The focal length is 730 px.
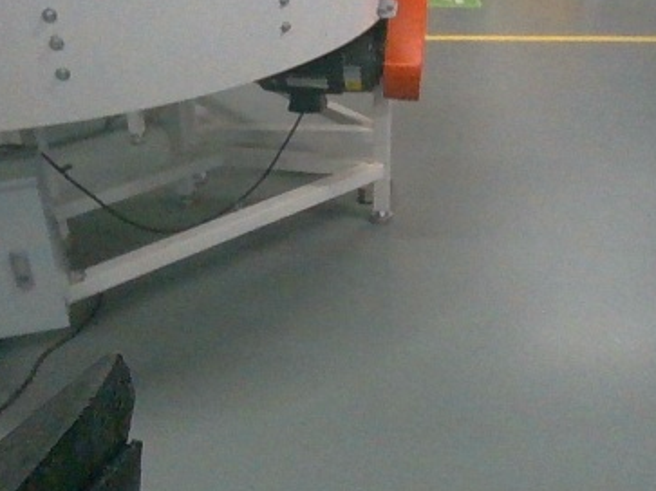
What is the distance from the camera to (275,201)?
1.794 metres

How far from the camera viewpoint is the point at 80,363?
5.241 feet

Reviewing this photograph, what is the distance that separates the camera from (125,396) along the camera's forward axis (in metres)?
0.105

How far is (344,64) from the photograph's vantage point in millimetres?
1623

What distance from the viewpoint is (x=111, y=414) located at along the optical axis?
3.82 inches

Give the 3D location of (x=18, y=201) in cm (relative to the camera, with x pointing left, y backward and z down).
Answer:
(52.5, -127.5, -7.7)

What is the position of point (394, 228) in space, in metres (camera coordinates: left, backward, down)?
(-0.184, -1.993, -0.048)

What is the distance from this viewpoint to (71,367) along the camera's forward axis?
1588mm

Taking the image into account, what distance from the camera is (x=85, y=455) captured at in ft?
0.294

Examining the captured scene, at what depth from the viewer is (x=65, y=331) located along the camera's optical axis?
1.683m

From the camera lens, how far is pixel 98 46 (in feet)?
3.644

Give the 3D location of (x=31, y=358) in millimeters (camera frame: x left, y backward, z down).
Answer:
(630, -1616, 239)
